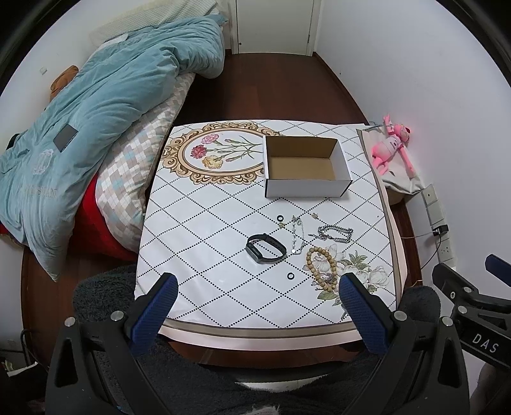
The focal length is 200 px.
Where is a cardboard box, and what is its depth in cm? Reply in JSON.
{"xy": [300, 166], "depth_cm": 44.9}
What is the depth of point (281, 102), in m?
1.206
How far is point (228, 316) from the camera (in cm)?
32.4
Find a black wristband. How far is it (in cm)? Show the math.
Location: (254, 252)
Endpoints: (255, 261), (273, 237)
Size in pixels = sqrt((273 - 255)^2 + (261 - 237)^2) = 30 px
Actual size: about 5.6 cm
Depth = focal length * actual size / size in pixels = 200 * 5.6 / 30 = 37.3 cm
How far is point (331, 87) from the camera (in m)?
1.333
